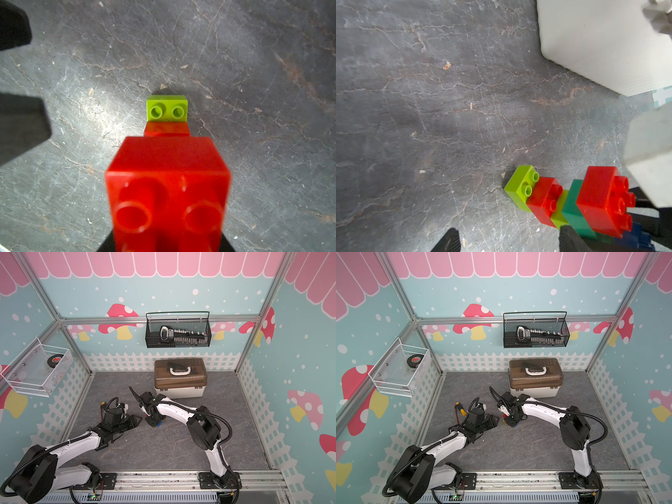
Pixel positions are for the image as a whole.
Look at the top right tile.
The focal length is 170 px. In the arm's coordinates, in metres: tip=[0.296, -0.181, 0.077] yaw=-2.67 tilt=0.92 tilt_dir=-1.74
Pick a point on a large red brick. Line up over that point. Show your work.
Large red brick: at (601, 198)
Spot straight below the gripper: (460, 218)
Gap right in the image ≈ 0.052 m
Gap up in the image ≈ 0.018 m
Image right, in the arm's axes = (cos(yaw), sin(yaw)) = (cos(-2.67), sin(-2.67)) = (-0.891, -0.454)
Image up, in the arm's axes = (-sin(yaw), cos(yaw)) = (0.454, -0.891)
Move = gap right × image right + gap up × image up = 0.052 × (-0.891, -0.454) + 0.018 × (0.454, -0.891) = (-0.038, -0.040) m
Goal = tip + move = (0.296, -0.181) + (-0.038, -0.040) = (0.258, -0.221) m
Distance to move = √((-0.038)² + (-0.040)²) = 0.055 m
Lined up before moving (within 0.02 m)? 0.055 ≥ 0.02, so no
